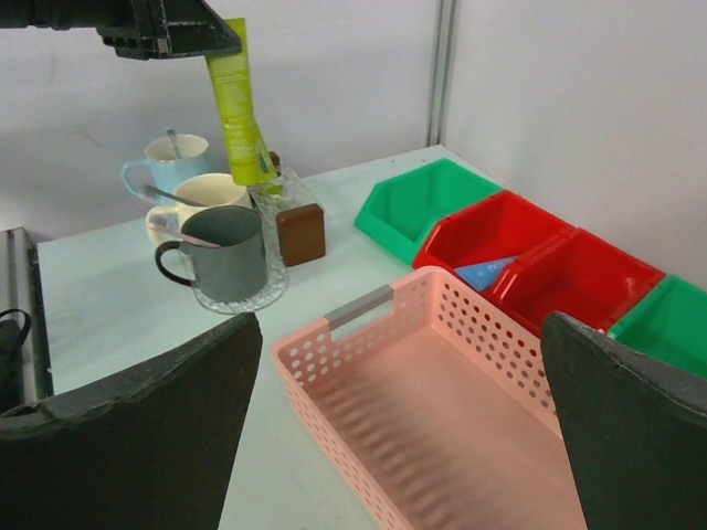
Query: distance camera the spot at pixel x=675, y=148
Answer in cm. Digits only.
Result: 55.9
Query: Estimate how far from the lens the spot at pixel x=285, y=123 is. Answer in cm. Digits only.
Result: 83.1
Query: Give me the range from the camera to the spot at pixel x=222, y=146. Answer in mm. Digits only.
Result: 802
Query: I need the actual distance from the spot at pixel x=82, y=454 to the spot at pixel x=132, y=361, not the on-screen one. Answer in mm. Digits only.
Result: 508
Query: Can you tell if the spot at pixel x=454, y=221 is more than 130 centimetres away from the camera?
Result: nope
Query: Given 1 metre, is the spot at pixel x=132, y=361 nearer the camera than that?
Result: yep
